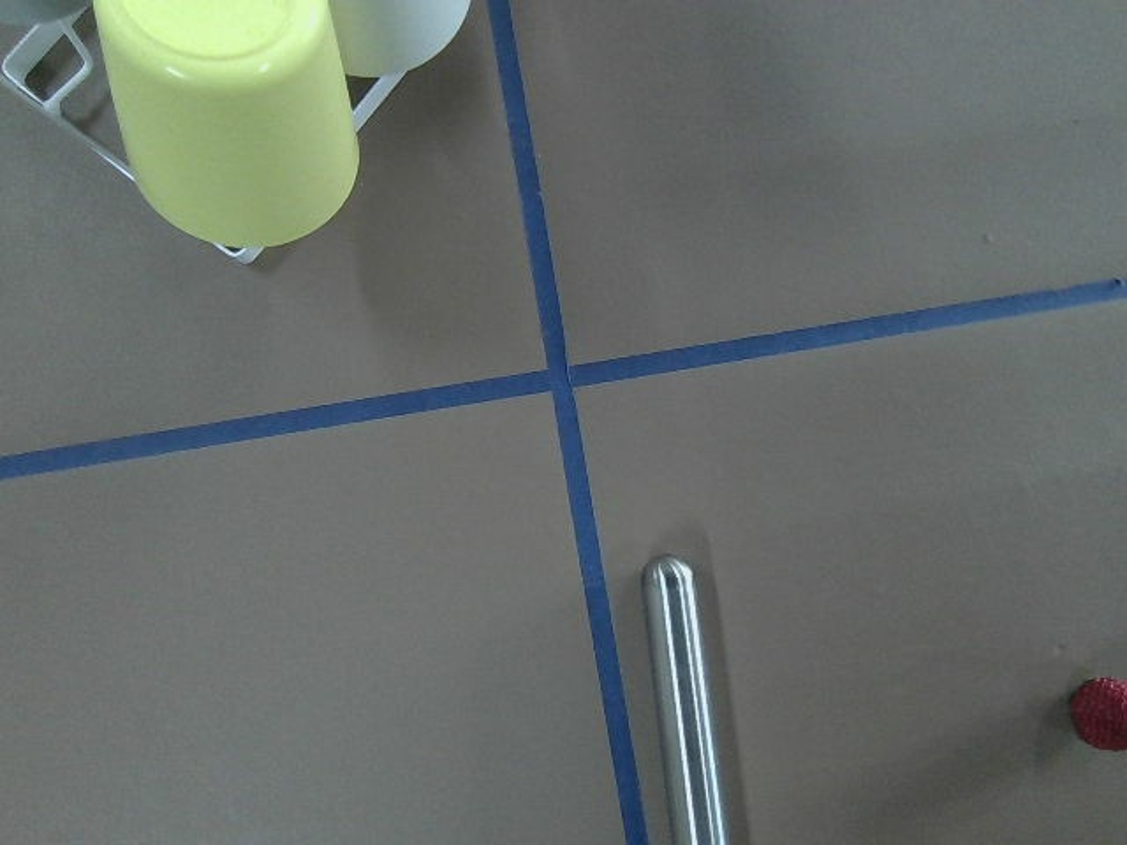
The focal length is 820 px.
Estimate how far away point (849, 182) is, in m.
0.372
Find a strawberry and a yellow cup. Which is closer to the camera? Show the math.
Strawberry: pixel (1103, 710), depth ≈ 35.1 cm
Yellow cup: pixel (231, 117), depth ≈ 22.9 cm
Depths: 22.9 < 35.1
Answer: yellow cup
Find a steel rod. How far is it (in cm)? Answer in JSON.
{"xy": [685, 703], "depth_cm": 35.0}
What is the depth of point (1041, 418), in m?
0.374
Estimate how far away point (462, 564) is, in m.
0.357
